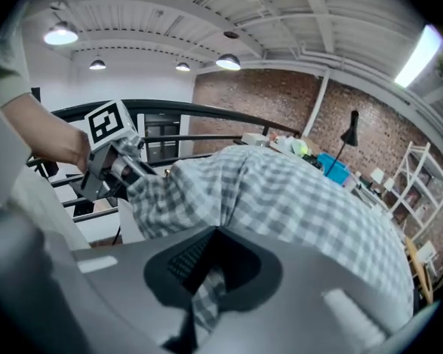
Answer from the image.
**Question:** Depth estimate for the spot at (125,170), please.
**Answer:** It's roughly 0.14 m from the lens.

**Question:** Roughly how far is the spot at (262,114) from the spot at (125,170) in the actual scene?
**Answer:** About 3.48 m.

**Question:** Along the viewing direction, how far away is the spot at (305,148)?
**Answer:** 0.65 m from the camera.

**Question:** What's the range from the camera to the spot at (301,96)?
**Answer:** Roughly 1.98 m.

**Question:** Compute the depth of the spot at (206,76) in camera coordinates.
**Answer:** I'd estimate 4.15 m.

**Question:** Between the spot at (206,73) and the spot at (262,114), what's closest to the camera?
**Answer:** The spot at (262,114).

